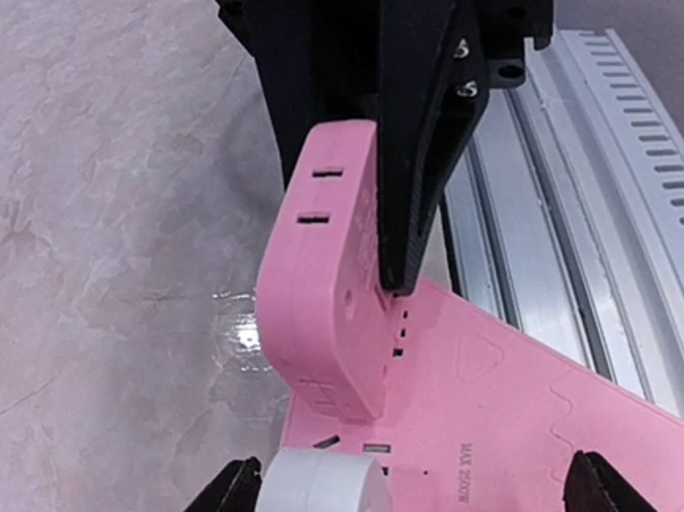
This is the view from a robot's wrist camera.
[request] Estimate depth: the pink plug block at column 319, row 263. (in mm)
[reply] 106 mm
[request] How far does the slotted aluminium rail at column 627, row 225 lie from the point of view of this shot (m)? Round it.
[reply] 0.21 m
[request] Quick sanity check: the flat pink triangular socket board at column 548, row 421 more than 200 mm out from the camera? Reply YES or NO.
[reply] NO
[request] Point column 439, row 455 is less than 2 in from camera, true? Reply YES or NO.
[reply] NO
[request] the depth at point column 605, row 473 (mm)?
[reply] 80 mm
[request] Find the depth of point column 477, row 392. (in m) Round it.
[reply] 0.14 m
